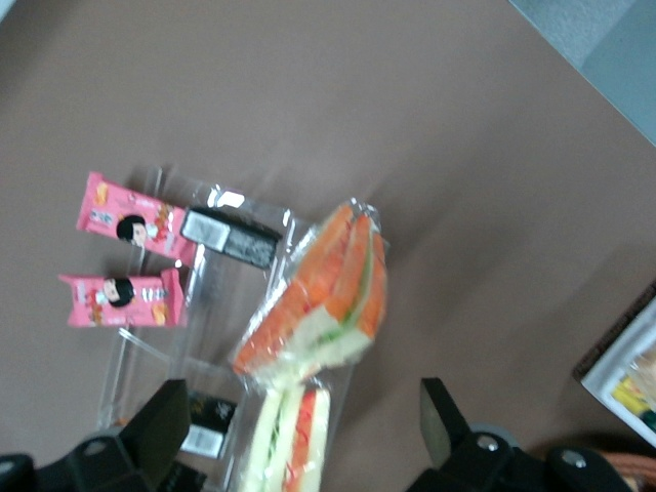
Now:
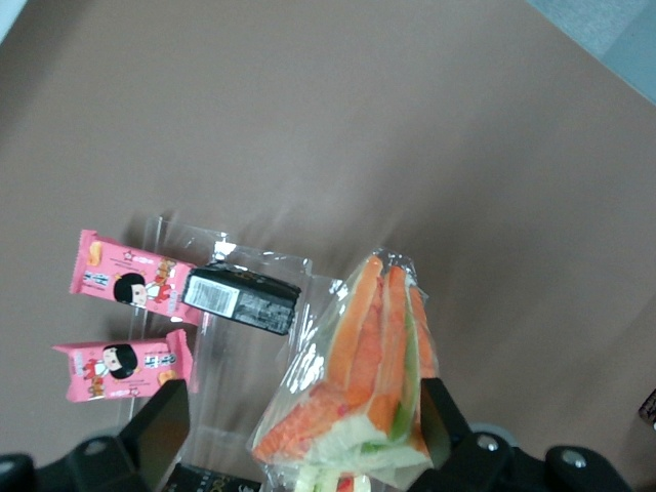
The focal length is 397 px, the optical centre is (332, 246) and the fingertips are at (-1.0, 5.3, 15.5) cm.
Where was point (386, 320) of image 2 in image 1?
[350, 250]
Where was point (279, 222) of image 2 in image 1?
[269, 182]
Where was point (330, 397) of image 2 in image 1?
[298, 294]
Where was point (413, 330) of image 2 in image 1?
[370, 259]
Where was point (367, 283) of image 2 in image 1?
[337, 223]
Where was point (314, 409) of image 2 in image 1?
[285, 307]
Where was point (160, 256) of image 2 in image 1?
[160, 201]
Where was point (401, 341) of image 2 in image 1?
[359, 265]
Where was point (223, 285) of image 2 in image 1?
[217, 222]
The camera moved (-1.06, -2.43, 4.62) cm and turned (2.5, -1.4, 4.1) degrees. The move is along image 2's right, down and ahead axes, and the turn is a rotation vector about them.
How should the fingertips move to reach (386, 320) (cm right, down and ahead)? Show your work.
In image 1: (350, 250)
Lens distortion: small
Without the rotation = (350, 250) rotated by (-2.5, 1.4, -4.1) degrees = (361, 266)
Parallax in y = 266 − 320 = -54 px
Pixels from centre = 266 − 246 = 20 px
Depth = (focal length × move down − pixels from centre × move ahead) ÷ parallax = (397 × (-2.43) − 20 × 4.62) ÷ (-54) = (-964.71 − 92.4) ÷ (-54) = -1057.11 ÷ (-54) = 19.6 cm
Right of the camera = (x − centre x) × depth ÷ focal length = (386 − 332) × 19.6 ÷ 397 = 2.7 cm
Down from the camera = (y − centre y) × depth ÷ focal length = (320 − 246) × 19.6 ÷ 397 = 3.7 cm
Offset = (right, down, depth) − fingertips = (2.7, 3.7, 19.6) − (-1.0, 5.3, 15.5) = (3.7, -1.6, 4.1) cm
If I closed now, would that point be between the fingertips? no
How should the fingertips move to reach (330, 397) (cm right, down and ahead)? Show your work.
In image 1: (298, 294)
Lens distortion: small
Without the rotation = (298, 294) rotated by (-2.5, 1.4, -4.1) degrees = (312, 314)
Parallax in y = 314 − 397 = -83 px
Pixels from centre = 314 − 246 = 68 px
Depth = (focal length × move down − pixels from centre × move ahead) ÷ parallax = (397 × (-2.43) − 68 × 4.62) ÷ (-83) = (-964.71 − 314.16) ÷ (-83) = -1278.87 ÷ (-83) = 15.4 cm
Right of the camera = (x − centre x) × depth ÷ focal length = (330 − 332) × 15.4 ÷ 397 = -0.1 cm
Down from the camera = (y − centre y) × depth ÷ focal length = (397 − 246) × 15.4 ÷ 397 = 5.9 cm
Offset = (right, down, depth) − fingertips = (-0.1, 5.9, 15.4) − (-1.0, 5.3, 15.5) = (0.9, 0.6, -0.1) cm
If I closed now, would that point be between the fingertips? yes
